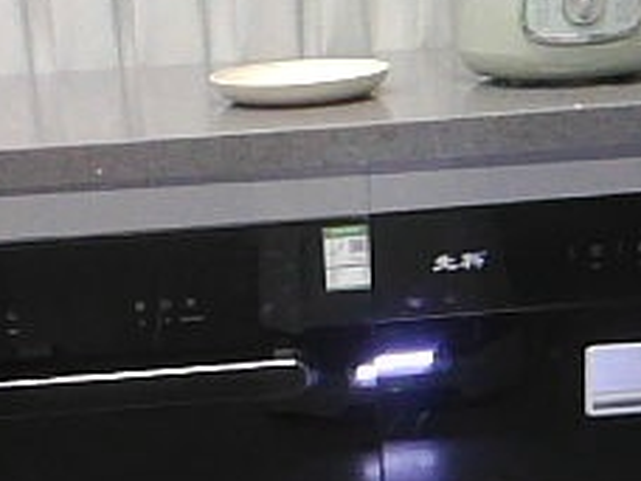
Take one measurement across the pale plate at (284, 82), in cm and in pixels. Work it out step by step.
Actual size ≈ 17.5 cm
Opposite edges: (212, 82), (378, 82)
Size in the image = 378 - 212 = 166 px
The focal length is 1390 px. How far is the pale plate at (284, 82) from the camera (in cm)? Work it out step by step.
Depth = focal length · actual size / size in the image = 1390 · 17.5 / 166 = 146.5 cm
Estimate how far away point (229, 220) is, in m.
1.341
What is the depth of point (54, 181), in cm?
131.8
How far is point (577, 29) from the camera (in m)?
1.397
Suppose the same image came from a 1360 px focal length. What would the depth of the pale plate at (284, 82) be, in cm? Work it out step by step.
Depth = focal length · actual size / size in the image = 1360 · 17.5 / 166 = 143.4 cm
